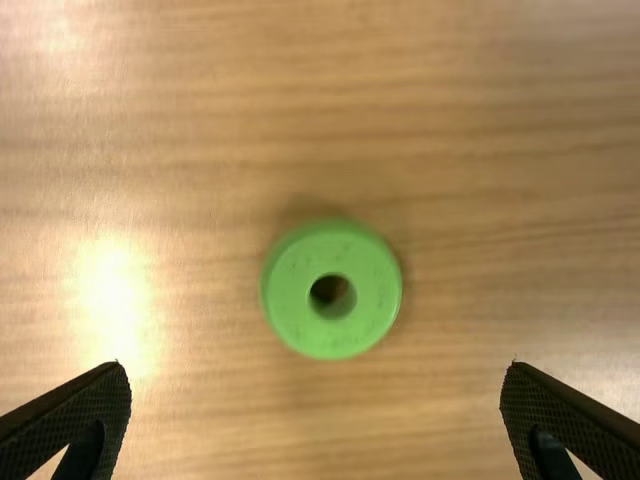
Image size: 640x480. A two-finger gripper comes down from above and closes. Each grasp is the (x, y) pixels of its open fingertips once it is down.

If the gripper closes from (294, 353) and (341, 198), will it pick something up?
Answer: Yes

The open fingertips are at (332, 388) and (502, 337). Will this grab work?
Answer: No

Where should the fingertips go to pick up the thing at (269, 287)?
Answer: [[240, 311], [418, 250]]

